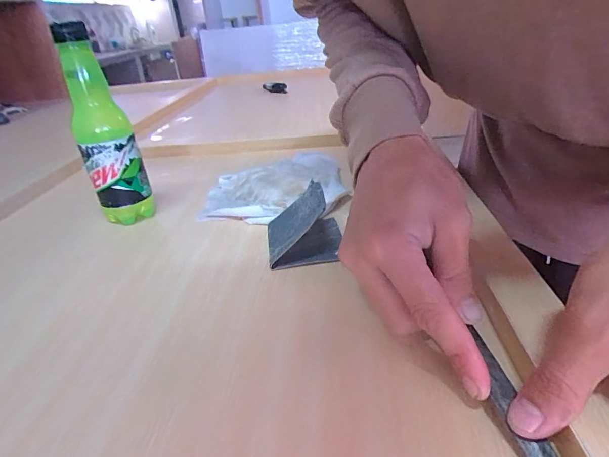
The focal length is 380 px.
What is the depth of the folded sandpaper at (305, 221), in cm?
34.7
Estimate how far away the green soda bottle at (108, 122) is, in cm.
39.0
